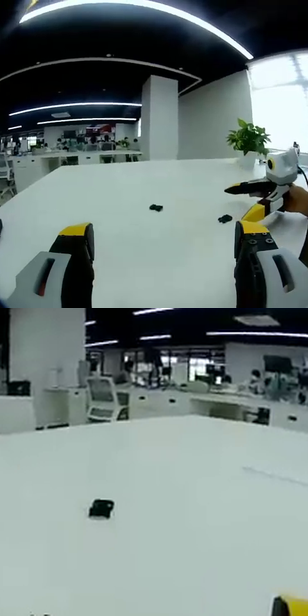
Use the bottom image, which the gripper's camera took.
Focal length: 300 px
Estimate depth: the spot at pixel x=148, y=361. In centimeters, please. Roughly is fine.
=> 543 centimeters.
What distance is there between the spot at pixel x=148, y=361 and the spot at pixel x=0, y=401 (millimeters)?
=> 3901 millimeters.
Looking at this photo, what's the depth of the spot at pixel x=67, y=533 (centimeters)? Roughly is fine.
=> 25 centimeters.
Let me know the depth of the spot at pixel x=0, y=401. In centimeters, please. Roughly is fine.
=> 195 centimeters.
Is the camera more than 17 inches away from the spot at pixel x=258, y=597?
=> No.
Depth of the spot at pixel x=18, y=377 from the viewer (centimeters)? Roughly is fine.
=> 476 centimeters.
